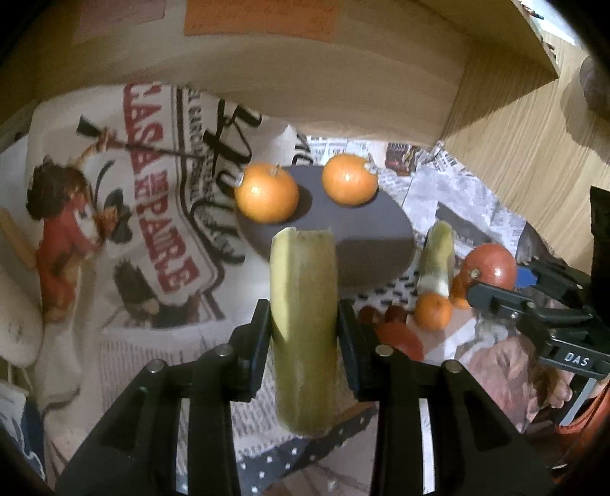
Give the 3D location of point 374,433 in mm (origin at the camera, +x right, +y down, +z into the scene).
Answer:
(46, 124, 114)

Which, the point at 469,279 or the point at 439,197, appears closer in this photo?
the point at 469,279

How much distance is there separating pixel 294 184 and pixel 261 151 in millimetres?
108

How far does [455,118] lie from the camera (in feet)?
1.24

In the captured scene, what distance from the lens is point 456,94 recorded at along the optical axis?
13.81 inches

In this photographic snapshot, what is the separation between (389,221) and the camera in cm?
26.3

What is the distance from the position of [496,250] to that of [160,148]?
0.30m

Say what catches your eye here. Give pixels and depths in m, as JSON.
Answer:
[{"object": "dark round plate", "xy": [366, 248], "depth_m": 0.234}, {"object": "wooden shelf", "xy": [305, 76], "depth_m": 0.281}, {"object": "printed cloth", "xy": [153, 214], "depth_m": 0.211}]

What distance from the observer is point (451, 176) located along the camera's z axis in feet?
1.41

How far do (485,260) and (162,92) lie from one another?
0.29 meters

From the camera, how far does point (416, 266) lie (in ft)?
0.76

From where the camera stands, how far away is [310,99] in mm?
312

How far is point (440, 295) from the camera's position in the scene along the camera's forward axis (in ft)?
0.58

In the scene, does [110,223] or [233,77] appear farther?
[233,77]

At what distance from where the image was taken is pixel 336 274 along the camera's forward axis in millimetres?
112

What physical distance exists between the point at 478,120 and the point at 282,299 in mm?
509

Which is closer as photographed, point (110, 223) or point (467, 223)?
point (110, 223)

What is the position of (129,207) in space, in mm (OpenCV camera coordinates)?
(-176, -39, 184)
